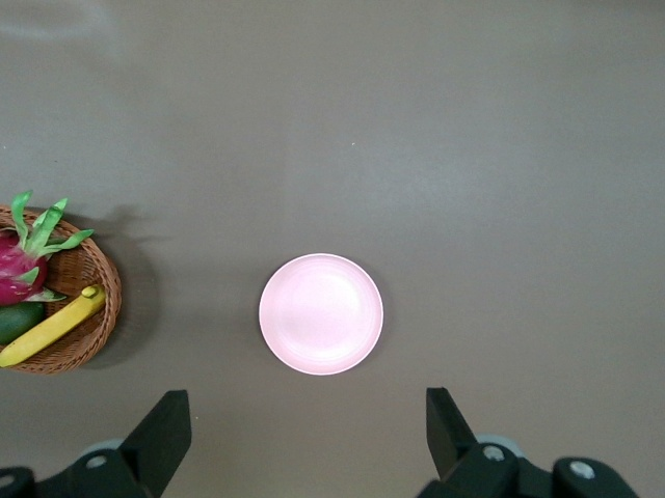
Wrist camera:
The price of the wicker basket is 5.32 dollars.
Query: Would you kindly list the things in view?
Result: Plate, wicker basket, banana, dragon fruit, dark green item, gripper fingers
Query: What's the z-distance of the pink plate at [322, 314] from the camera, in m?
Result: 0.654 m
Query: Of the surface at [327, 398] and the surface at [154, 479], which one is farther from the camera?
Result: The surface at [327, 398]
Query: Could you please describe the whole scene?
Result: A round pink plate sits empty on a plain grey surface, seen from above. To the left, partly out of view, is a brown wicker basket holding a banana, a dragon fruit and a dark green item. Two black gripper fingers reach in from the bottom edge.
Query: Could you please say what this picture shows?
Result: It shows an overhead view of a grey surface with an empty pink plate, a wicker basket of produce at the left and black gripper fingers at the bottom.
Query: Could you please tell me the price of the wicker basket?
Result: The wicker basket's price is 5.32 dollars.
